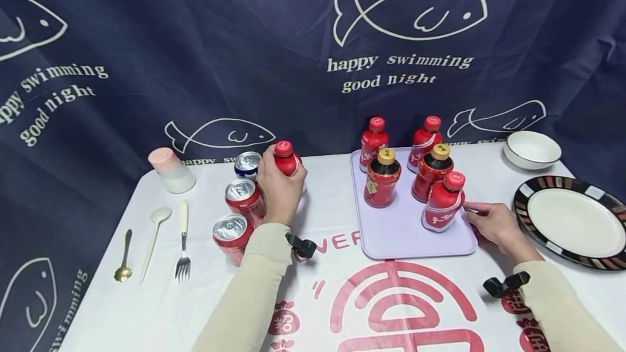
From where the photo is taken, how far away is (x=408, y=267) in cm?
53.7

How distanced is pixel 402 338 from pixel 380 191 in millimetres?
262

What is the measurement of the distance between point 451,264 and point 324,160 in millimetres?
362

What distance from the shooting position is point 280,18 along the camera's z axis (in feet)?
1.39

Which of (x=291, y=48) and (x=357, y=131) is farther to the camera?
(x=357, y=131)

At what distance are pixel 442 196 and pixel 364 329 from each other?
10.40 inches

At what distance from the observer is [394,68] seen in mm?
517

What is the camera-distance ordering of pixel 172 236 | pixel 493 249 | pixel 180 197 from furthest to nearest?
pixel 180 197
pixel 172 236
pixel 493 249

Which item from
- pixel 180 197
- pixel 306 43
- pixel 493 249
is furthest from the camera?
pixel 180 197

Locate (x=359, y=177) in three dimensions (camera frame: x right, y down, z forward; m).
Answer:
(0.106, 0.004, 0.673)

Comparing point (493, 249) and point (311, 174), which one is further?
point (311, 174)

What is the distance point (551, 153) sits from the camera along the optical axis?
0.62 m

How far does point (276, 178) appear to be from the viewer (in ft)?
1.67

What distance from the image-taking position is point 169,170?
2.090 ft

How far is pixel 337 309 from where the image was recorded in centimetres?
50.2

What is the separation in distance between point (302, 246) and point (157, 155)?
363 millimetres

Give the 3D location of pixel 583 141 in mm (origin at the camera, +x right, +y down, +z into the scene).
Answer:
(587, -81, 606)

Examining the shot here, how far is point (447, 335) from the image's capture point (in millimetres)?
461

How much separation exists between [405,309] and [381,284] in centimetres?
5.6

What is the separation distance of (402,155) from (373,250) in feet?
0.91

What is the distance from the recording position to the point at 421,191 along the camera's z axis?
0.59 m

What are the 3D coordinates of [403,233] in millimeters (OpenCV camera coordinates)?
(176, 124, 578)

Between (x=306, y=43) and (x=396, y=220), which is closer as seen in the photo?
(x=306, y=43)
